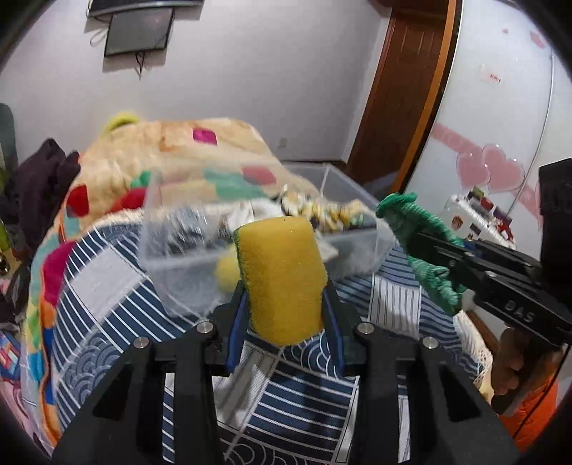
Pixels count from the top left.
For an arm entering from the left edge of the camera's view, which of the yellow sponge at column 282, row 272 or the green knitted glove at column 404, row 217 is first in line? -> the yellow sponge
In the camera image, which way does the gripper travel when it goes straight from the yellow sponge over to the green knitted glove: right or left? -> right
